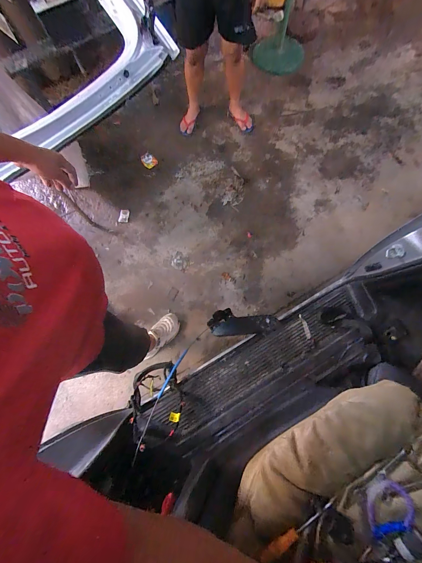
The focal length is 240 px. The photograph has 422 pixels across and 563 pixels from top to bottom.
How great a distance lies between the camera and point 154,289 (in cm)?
149.9

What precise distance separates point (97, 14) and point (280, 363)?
7.878 ft

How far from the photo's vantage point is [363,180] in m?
1.627

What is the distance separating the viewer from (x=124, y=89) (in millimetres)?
799

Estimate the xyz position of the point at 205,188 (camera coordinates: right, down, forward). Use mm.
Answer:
(-33, -623, 1616)

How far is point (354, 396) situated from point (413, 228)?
1.867 feet

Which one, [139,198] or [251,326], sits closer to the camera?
[251,326]

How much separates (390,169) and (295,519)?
6.650 feet

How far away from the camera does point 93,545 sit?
0.242 m

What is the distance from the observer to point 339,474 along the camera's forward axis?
46.0 centimetres

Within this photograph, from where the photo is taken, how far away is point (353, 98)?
70.47 inches

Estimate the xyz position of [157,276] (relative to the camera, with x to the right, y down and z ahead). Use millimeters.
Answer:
(-335, -33, 1514)

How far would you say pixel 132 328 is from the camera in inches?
37.82

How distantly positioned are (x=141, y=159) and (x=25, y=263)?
64.12 inches

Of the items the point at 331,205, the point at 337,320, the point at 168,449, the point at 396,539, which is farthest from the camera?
the point at 331,205

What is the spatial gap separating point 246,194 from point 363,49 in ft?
5.286

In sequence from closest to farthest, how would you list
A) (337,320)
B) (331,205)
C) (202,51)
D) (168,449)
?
(168,449) < (337,320) < (202,51) < (331,205)

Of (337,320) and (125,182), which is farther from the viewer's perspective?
(125,182)

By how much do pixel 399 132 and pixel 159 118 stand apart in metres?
1.715

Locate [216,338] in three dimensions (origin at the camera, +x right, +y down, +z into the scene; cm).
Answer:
(2.9, 32.5, 138.1)

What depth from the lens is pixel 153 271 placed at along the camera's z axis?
152.1 cm

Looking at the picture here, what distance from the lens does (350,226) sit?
1.585 meters

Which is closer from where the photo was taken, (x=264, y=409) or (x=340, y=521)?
(x=340, y=521)
